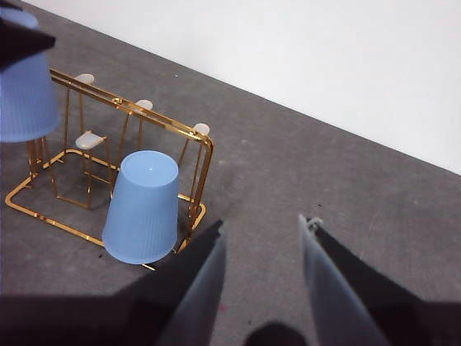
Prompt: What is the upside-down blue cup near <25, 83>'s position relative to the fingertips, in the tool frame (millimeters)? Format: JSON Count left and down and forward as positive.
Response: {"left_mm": 167, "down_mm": -27, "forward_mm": 140}

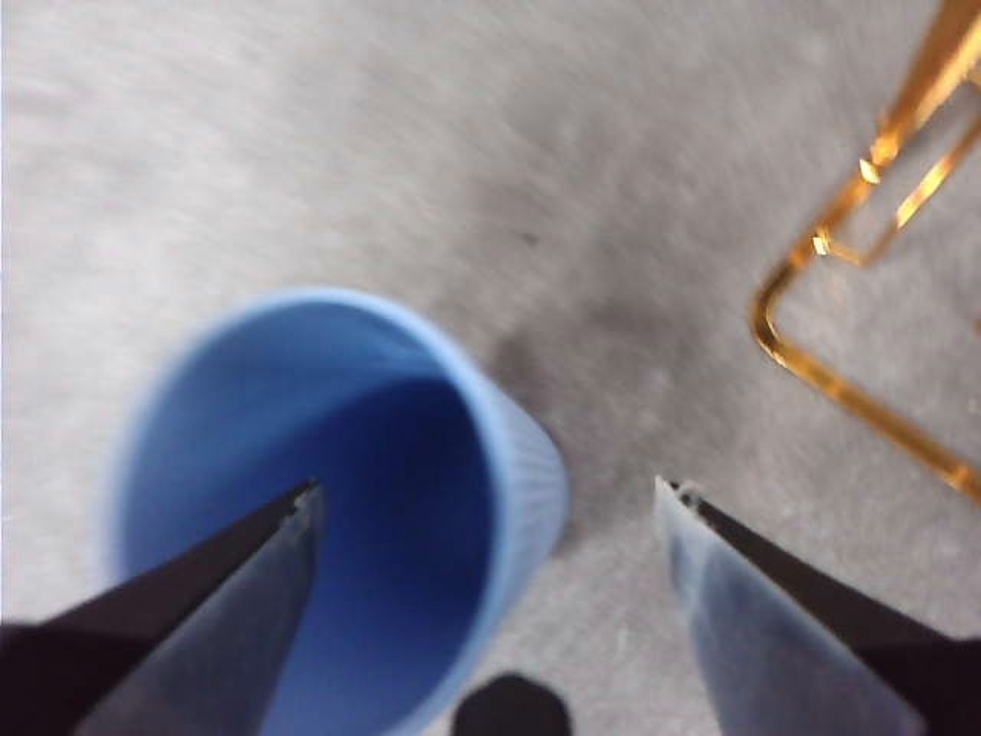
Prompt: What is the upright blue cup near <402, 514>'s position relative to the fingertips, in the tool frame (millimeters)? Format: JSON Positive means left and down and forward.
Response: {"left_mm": 31, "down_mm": 50, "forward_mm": 71}

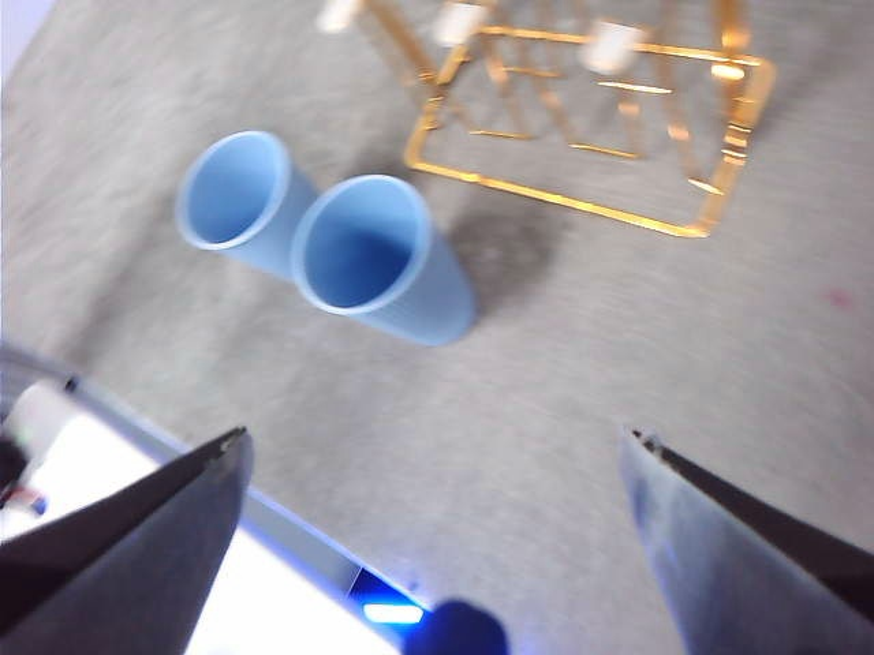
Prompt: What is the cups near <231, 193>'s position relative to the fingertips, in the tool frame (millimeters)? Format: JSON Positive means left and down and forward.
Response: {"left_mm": 151, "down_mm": -3, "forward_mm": 321}

